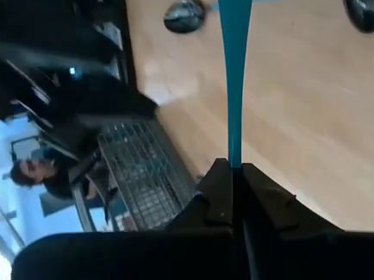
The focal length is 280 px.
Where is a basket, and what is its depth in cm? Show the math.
Pixel: (137, 172)
Opposite edges: (117, 185), (177, 154)
Apparent size = sqrt((177 - 117)^2 + (185 - 154)^2) = 68 px
Physical size ≈ 12.5 cm
Distance = focal length * physical size / apparent size = 280 * 12.5 / 68 = 51.5 cm
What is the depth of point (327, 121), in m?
0.225
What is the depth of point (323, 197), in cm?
25.5
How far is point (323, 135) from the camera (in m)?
0.232
